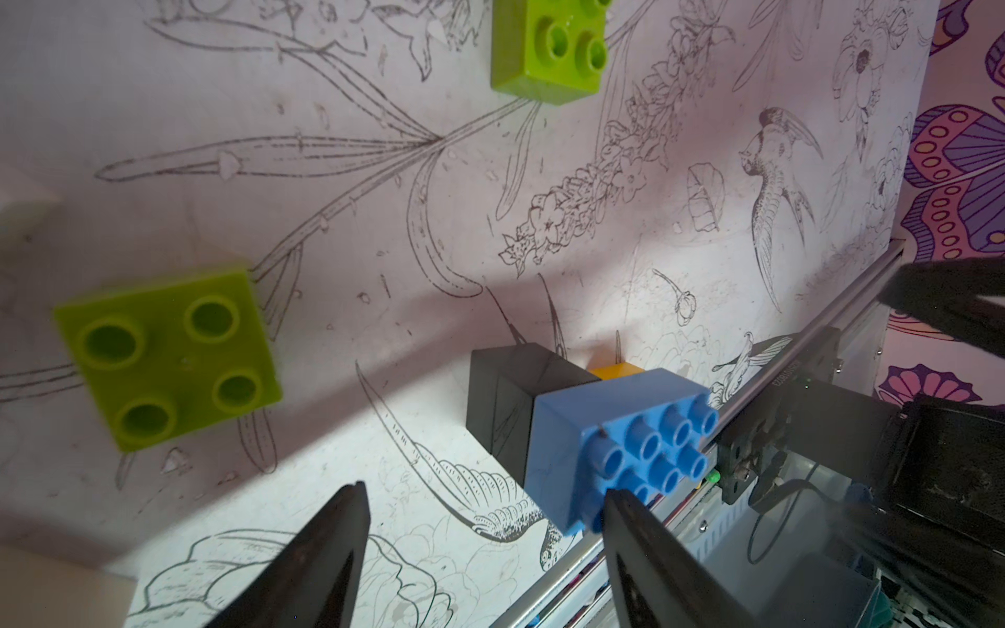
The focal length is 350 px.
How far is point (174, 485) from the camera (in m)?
0.097
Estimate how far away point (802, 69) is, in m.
0.224
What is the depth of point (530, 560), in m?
0.186
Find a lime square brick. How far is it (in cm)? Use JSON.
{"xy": [169, 345], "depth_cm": 7.4}
